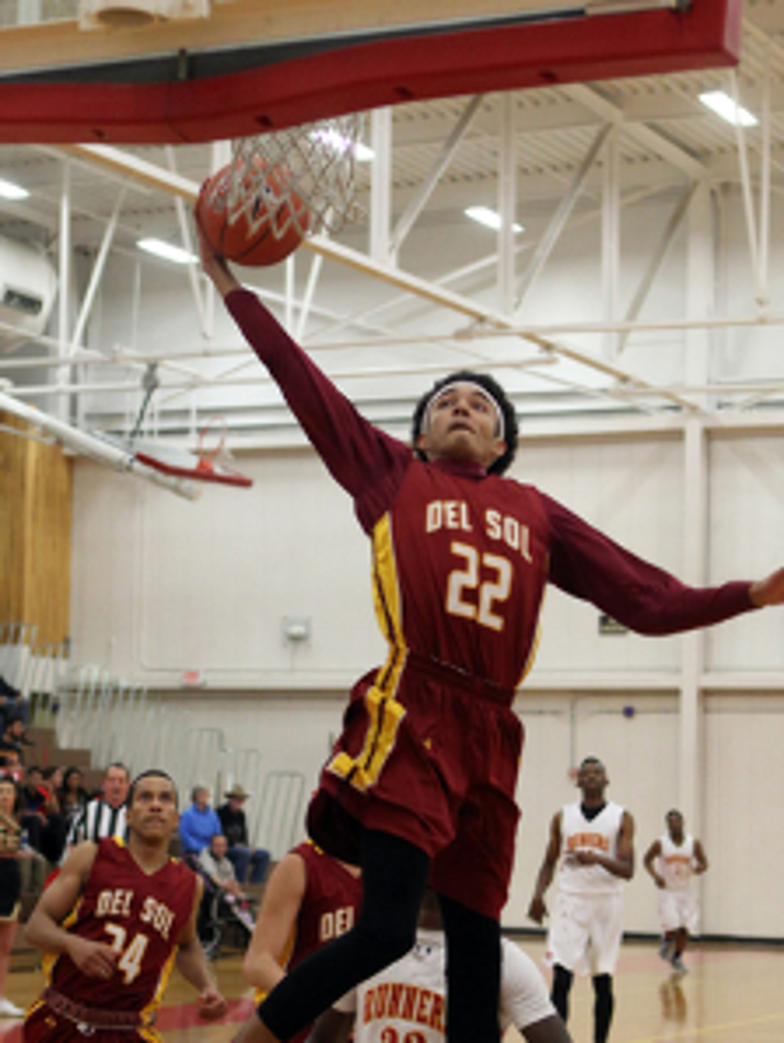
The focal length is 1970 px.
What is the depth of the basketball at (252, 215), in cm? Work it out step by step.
Endpoints: (194, 215), (311, 215)
True size ≈ 26.9 cm
Size in pixels = 311 - 194 = 117 px
Depth = focal length * true size / size in pixels = 1970 * 26.9 / 117 = 452.9 cm
